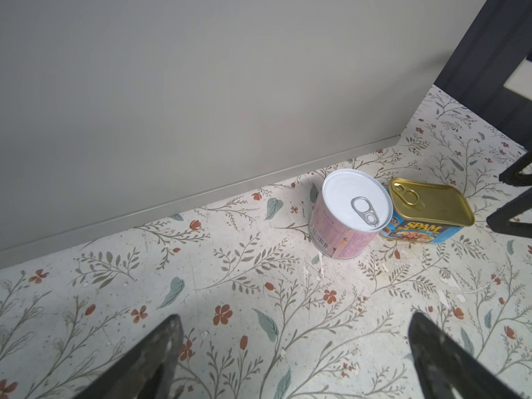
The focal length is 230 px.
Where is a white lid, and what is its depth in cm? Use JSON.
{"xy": [347, 183], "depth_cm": 24.3}
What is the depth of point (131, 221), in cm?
22.8
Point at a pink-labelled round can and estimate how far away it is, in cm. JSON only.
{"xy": [353, 206], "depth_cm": 22.5}
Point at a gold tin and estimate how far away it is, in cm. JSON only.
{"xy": [433, 212], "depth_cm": 25.9}
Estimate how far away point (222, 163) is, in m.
0.233
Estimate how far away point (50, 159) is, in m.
0.153
